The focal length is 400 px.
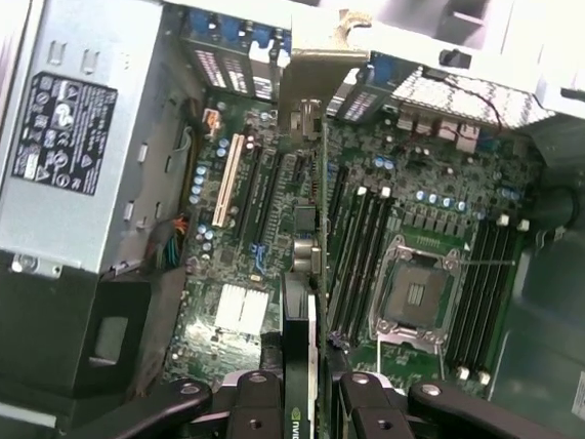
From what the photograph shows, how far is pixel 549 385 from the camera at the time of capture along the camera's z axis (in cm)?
31.5

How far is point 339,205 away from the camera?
380mm

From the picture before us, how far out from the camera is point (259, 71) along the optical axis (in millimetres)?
302

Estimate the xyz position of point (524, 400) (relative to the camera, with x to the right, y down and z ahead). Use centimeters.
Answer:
(19.4, 15.2, 33.9)

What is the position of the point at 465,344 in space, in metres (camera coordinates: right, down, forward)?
(0.164, 0.118, 0.384)

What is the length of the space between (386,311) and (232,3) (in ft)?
0.944

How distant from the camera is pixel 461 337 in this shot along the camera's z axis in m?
0.385

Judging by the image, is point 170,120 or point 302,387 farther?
point 170,120

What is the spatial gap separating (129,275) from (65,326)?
4.9 cm

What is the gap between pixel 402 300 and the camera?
0.383 m

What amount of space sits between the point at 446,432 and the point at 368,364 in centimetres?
30.3

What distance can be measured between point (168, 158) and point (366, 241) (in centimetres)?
19.2

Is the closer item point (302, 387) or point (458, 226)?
point (302, 387)

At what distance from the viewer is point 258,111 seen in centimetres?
37.7

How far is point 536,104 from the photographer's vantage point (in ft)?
0.918

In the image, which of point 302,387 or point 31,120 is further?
point 31,120

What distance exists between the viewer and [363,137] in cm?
38.2

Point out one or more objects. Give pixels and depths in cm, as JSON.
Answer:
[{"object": "gpu", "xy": [304, 360], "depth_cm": 12.7}]
